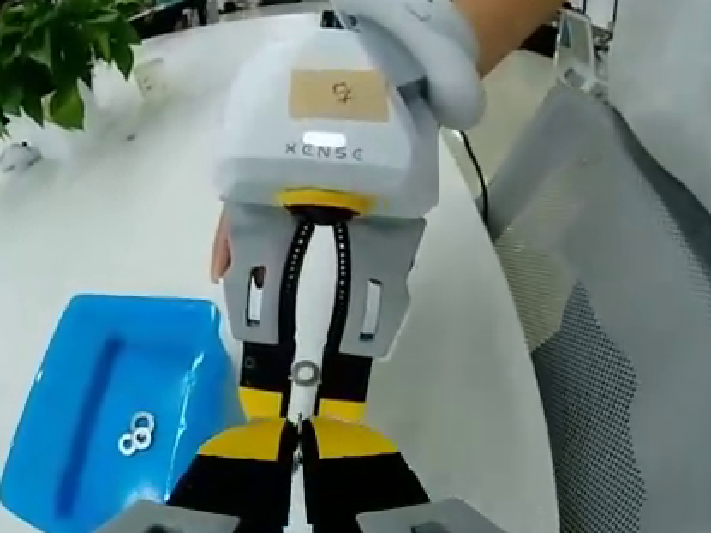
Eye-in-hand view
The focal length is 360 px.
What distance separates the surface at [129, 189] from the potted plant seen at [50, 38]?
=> About 0.248 m.
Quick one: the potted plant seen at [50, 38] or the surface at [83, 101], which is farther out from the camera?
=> The surface at [83, 101].
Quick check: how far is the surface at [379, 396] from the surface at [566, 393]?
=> About 0.164 m.
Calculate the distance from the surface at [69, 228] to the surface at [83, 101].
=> About 0.209 m.
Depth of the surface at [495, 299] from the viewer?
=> About 0.290 m.
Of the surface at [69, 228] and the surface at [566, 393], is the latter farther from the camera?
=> No.
